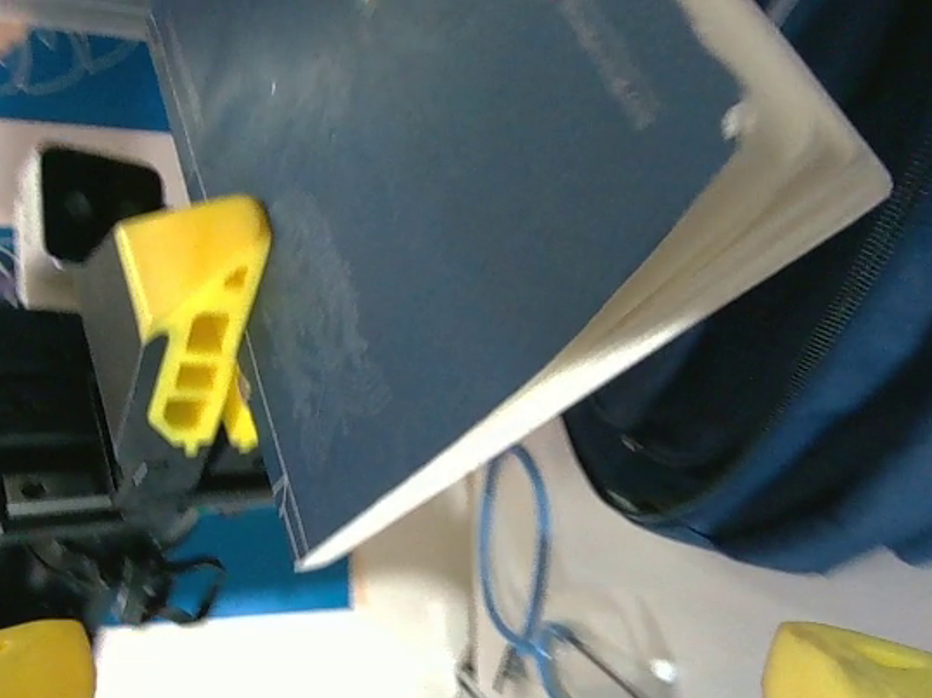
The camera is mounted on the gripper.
| left/right shift for the book at (x=517, y=189) | Right by 1.2cm. |
| the bag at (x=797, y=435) lateral displacement relative to the gripper | Right by 12.1cm. |
| the book at (x=517, y=189) offset from the fingertips along pointing direction | 3.4cm. |
| the book at (x=517, y=189) up/down offset (gripper frame) | Up by 5.7cm. |
| the bag approach depth from the gripper tips | 12.7cm. |
